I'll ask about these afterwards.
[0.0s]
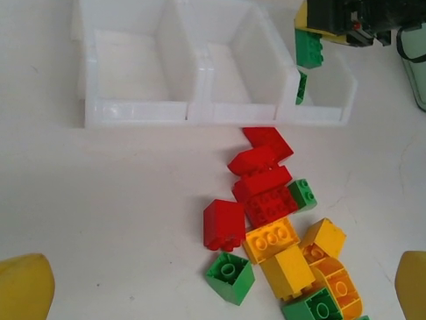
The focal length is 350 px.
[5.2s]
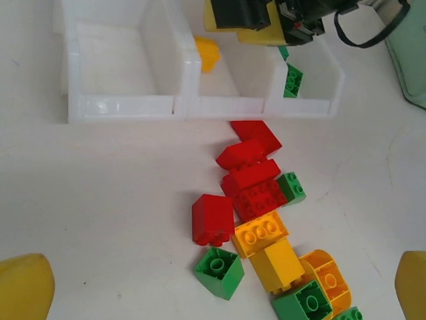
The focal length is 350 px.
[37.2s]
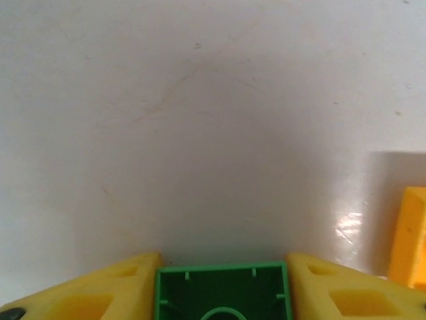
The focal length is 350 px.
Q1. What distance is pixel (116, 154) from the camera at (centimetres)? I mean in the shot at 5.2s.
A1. Roughly 35.2 cm.

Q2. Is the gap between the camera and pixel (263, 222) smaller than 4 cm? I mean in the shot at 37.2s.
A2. no

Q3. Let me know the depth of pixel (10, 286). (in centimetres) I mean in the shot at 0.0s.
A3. 7.9 cm, roughly.

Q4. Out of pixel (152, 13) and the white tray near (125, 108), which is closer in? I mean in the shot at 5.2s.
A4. That's the white tray near (125, 108).

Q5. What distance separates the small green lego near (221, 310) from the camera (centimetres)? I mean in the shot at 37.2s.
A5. Its depth is about 7.8 cm.

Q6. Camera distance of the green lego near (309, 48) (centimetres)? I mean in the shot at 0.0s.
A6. 43.1 cm from the camera.

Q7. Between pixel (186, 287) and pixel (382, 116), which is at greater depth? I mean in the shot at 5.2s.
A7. pixel (382, 116)

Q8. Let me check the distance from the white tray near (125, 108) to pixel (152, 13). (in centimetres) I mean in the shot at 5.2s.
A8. Close to 14.1 cm.

